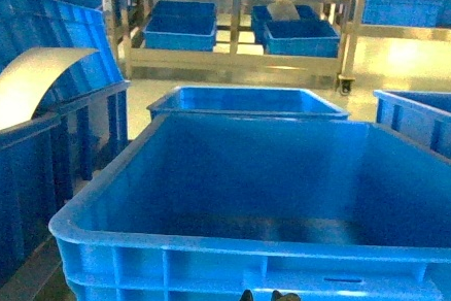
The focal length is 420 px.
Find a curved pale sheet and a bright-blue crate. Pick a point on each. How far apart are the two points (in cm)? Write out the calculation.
Curved pale sheet: pixel (16, 93), depth ≈ 52.7 cm
Bright-blue crate: pixel (234, 101), depth ≈ 100.7 cm
Gap across the image ≈ 30.9 cm
Depth gap = 100.7 − 52.7 = 48.0 cm
Straight-line distance = √(gap across the image² + depth gap²) = √(30.9² + 48.0²) = 57.1 cm
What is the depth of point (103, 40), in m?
0.89
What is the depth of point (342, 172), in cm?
61.5
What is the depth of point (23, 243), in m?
0.49
